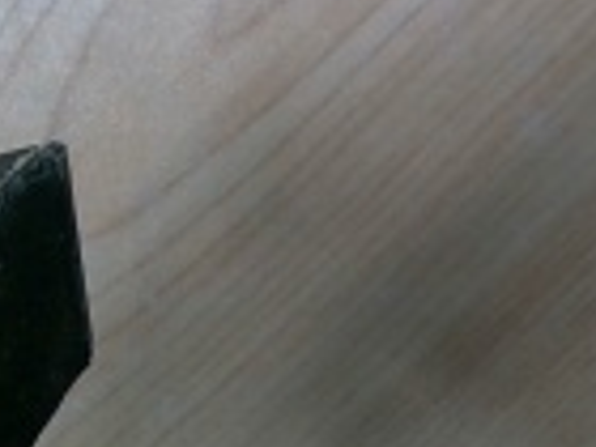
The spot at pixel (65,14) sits 118mm from the camera.
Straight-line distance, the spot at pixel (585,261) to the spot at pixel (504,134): 20mm.
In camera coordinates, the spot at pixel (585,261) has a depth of 115mm.
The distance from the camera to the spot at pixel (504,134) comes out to 112mm.
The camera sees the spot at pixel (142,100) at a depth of 120mm.
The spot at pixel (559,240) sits 115mm from the camera.
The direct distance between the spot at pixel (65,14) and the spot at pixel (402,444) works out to 72mm.
